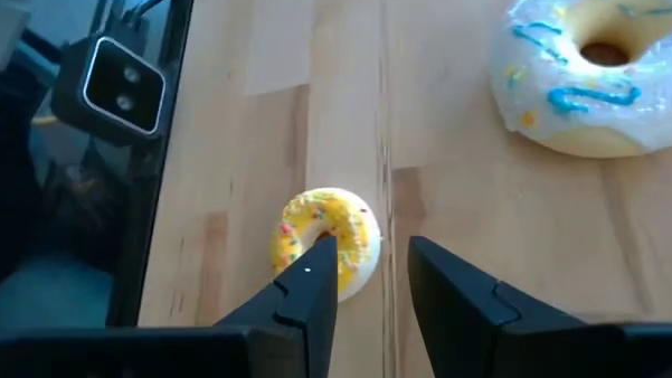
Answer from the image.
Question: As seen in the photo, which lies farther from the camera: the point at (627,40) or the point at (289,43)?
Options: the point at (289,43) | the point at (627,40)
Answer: the point at (289,43)

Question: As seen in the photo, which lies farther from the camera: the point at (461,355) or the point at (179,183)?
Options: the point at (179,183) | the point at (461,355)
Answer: the point at (179,183)

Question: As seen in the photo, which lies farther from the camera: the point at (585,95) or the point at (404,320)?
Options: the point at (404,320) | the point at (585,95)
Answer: the point at (404,320)

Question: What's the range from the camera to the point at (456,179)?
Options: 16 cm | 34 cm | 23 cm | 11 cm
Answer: 16 cm

